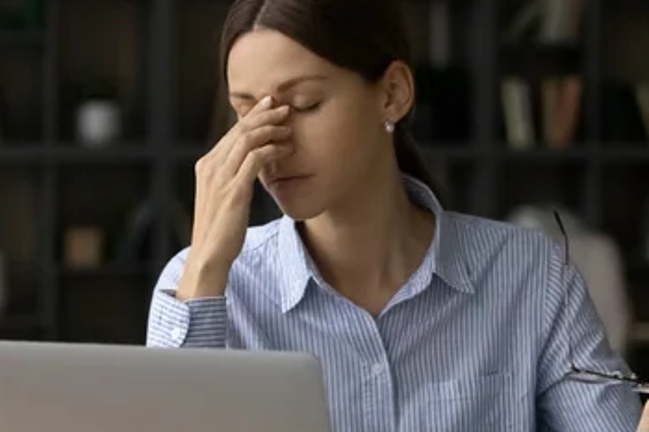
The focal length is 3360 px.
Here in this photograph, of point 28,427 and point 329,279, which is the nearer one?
point 28,427

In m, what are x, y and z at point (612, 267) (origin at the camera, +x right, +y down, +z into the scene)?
(0.72, 0.13, 8.36)

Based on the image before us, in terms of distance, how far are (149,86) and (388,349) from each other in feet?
24.3

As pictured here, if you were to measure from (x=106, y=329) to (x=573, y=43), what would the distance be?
1854 millimetres

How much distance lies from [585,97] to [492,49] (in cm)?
40

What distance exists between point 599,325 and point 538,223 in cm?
622

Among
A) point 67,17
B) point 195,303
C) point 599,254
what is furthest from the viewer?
point 67,17

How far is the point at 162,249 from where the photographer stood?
36.3ft

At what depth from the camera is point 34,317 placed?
1105 centimetres

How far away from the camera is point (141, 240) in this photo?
1107 centimetres

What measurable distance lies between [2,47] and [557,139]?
1900 mm

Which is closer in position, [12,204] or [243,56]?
[243,56]

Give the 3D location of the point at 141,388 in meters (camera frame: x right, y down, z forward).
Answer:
(-0.15, 0.14, 2.80)

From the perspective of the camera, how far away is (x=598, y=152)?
1136cm

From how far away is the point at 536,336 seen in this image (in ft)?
13.1

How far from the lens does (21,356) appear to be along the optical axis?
2806 millimetres

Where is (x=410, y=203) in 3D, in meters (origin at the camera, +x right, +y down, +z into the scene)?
(0.11, -0.02, 4.28)

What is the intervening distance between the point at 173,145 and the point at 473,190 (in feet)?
3.57

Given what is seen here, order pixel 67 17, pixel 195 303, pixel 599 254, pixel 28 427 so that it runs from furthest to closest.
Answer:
pixel 67 17, pixel 599 254, pixel 195 303, pixel 28 427

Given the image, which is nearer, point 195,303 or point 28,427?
point 28,427

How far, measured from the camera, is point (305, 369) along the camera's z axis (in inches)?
108

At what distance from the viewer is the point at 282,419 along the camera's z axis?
2.78 metres

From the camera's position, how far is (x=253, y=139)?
3.79m
